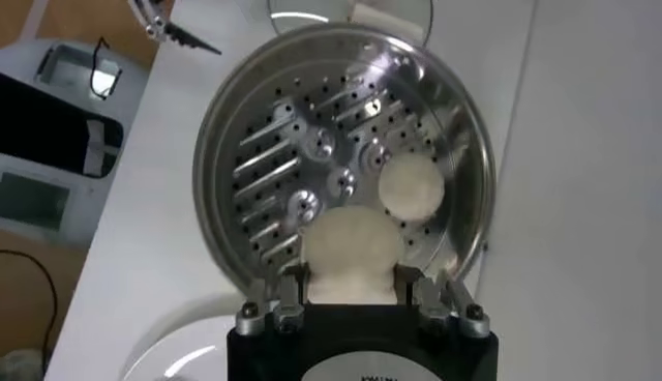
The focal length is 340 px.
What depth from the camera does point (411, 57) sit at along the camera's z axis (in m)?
0.35

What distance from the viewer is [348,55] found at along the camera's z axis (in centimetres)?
37.7

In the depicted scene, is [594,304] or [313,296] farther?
[594,304]

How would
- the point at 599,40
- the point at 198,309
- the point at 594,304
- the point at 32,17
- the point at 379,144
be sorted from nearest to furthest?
1. the point at 379,144
2. the point at 198,309
3. the point at 594,304
4. the point at 599,40
5. the point at 32,17

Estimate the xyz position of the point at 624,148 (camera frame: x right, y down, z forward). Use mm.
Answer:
(552, -83, 641)

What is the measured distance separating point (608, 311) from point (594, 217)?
0.548ft

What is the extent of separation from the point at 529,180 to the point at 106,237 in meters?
0.69

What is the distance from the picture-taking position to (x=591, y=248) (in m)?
0.61

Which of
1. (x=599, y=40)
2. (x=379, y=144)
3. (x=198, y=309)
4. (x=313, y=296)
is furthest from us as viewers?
(x=599, y=40)

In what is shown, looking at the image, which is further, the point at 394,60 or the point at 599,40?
the point at 599,40

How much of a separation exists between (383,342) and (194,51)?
1.744ft

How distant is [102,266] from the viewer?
18.63 inches

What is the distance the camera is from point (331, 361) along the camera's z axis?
12.5 cm

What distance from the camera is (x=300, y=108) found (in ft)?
1.27

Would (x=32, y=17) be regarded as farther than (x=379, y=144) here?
Yes

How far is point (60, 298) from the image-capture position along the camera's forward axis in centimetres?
108.9

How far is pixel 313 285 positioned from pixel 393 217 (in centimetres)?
19.3

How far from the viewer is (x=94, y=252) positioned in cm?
47.3

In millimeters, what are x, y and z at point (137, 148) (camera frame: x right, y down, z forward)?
(-291, -64, 495)

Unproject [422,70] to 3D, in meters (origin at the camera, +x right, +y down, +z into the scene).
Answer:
(0.093, -0.129, 0.360)

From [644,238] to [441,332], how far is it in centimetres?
72.1

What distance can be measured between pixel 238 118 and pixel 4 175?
93.2 cm

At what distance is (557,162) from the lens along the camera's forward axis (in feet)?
2.02
